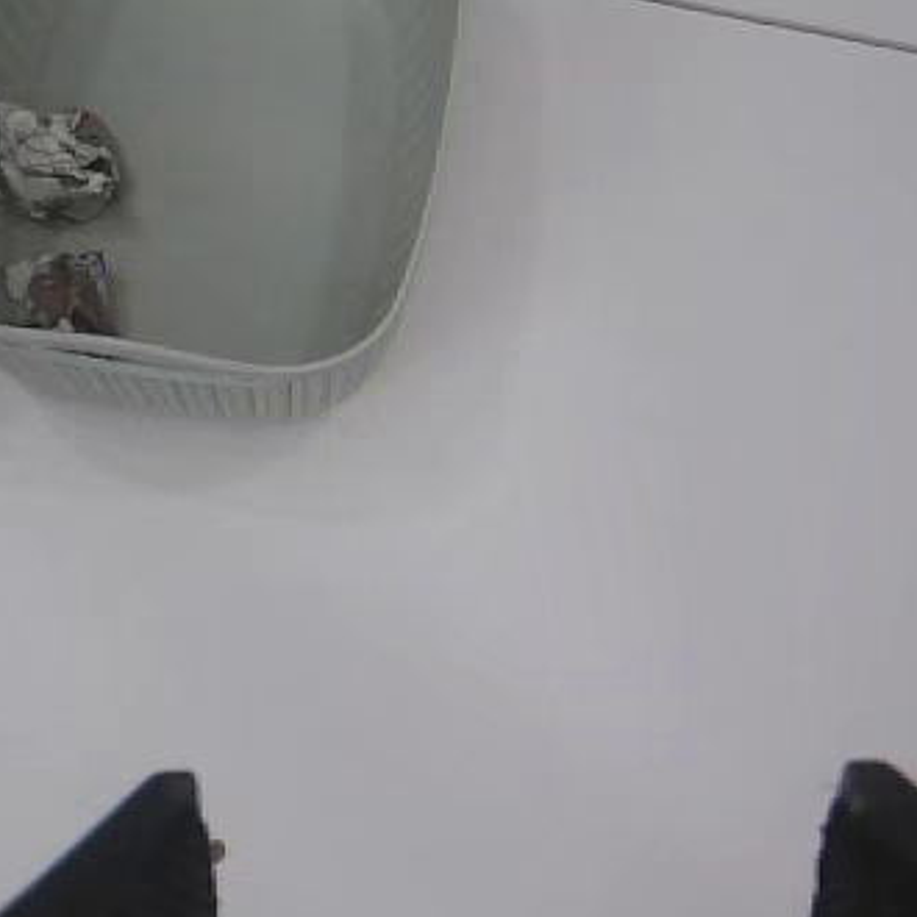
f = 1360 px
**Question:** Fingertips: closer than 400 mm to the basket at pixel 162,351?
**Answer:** Yes

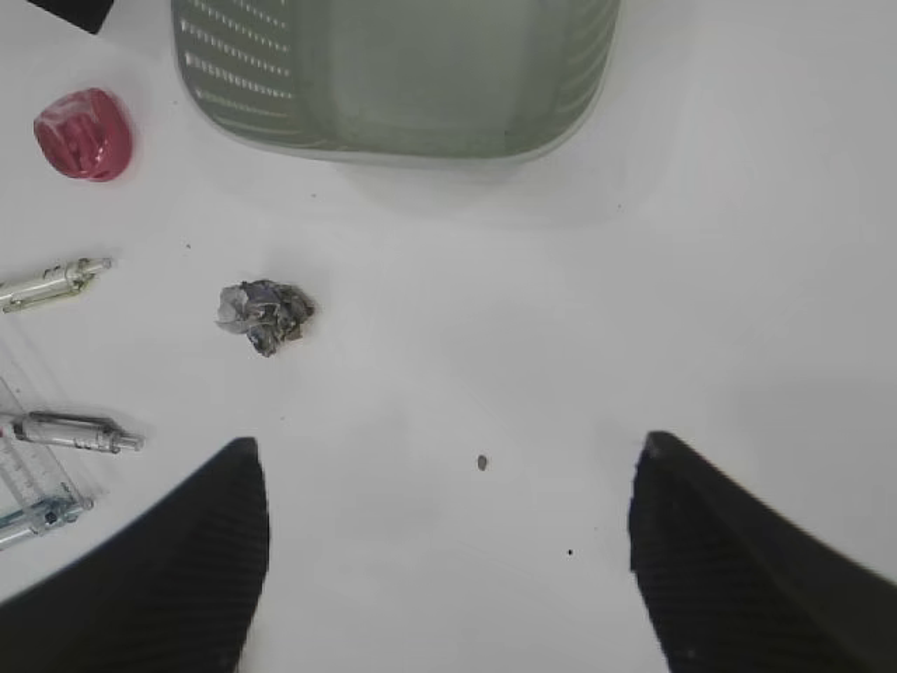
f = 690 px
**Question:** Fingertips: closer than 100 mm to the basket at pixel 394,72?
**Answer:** No

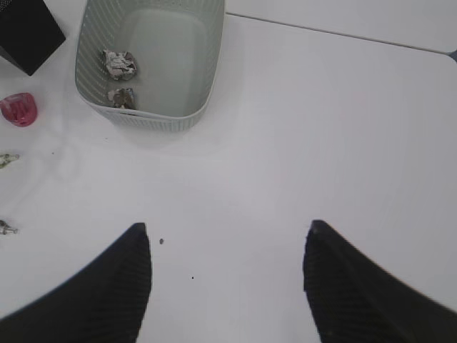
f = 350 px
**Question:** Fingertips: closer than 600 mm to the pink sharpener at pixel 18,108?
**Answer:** Yes

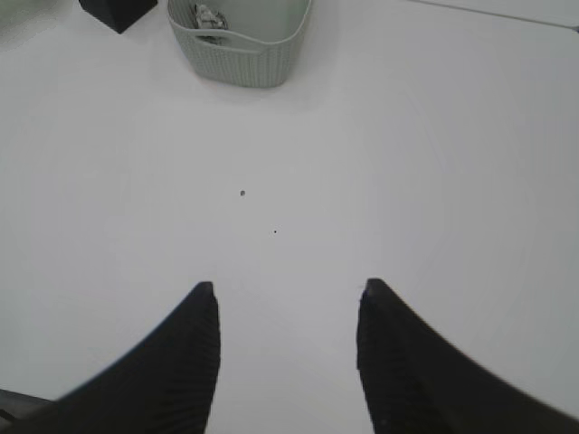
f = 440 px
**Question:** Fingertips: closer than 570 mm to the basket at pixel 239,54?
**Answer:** Yes

